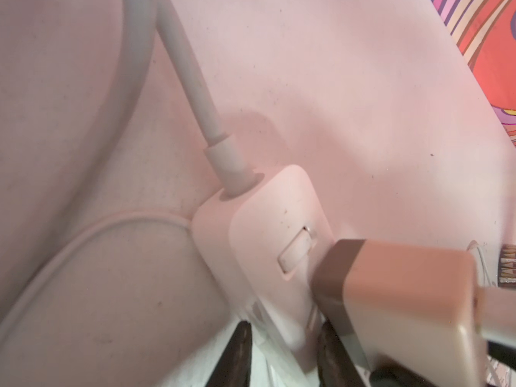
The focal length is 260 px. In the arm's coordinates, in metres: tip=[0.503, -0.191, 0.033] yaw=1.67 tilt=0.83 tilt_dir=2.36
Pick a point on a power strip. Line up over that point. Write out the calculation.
Power strip: at (262, 235)
Going straight down, the gripper lands at: (281, 336)
Offset right in the picture ≈ -0.011 m
Offset up in the picture ≈ 0.036 m
Picture right, in the arm's axes = (cos(yaw), sin(yaw)) = (cos(1.67), sin(1.67)) = (-0.099, 0.995)
Picture up, in the arm's axes = (-sin(yaw), cos(yaw)) = (-0.995, -0.099)
Move = offset right × picture right + offset up × picture up = -0.011 × (-0.099, 0.995) + 0.036 × (-0.995, -0.099) = (-0.035, -0.015) m
Goal = tip + move = (0.503, -0.191) + (-0.035, -0.015) = (0.468, -0.206) m
Length of the move = √((-0.035)² + (-0.015)²) = 0.038 m
Lined up to begin with (within 0.02 m)? 0.038 ≥ 0.02, so no
